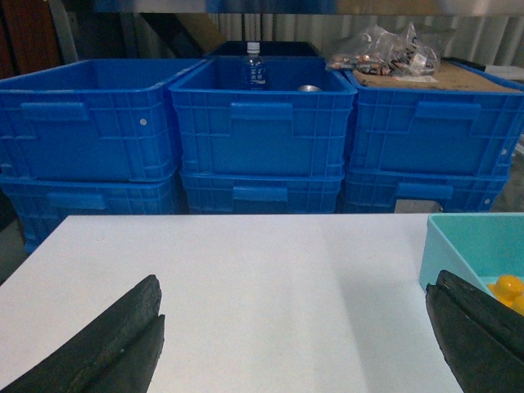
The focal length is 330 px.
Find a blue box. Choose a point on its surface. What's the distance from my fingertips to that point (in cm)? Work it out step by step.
Where the fingertips would meet: pixel (298, 279), depth ≈ 10.0 cm
Blue box: pixel (277, 131), depth ≈ 57.3 cm
Forward = object depth − fingertip depth = 57.3 − 10.0 = 47.3 cm
Right of the fingertips ≈ 0.4 cm
Down from the fingertips ≈ -15.0 cm
Straight-line distance = √(forward² + right² + down²) = √(47.3² + 0.4² + (-15.0)²) = 49.6 cm
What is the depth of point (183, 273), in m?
0.47
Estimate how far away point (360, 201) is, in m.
0.69
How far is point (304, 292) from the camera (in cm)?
43.6
